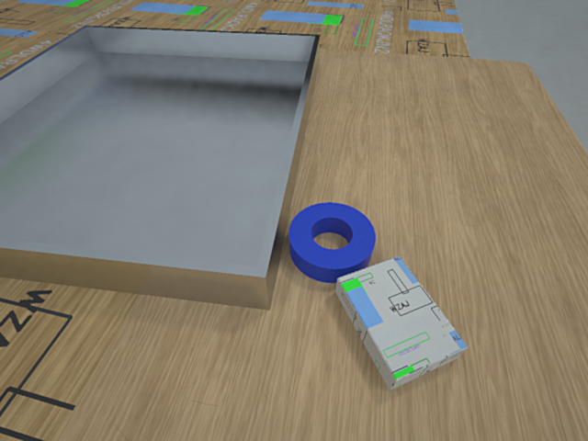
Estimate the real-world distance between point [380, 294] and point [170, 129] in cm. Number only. 29.6
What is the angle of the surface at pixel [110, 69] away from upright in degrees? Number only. 90
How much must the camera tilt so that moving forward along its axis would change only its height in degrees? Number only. 42
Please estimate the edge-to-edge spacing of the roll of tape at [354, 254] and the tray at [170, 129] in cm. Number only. 0.5
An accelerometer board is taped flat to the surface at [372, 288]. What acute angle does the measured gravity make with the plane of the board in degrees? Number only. 90
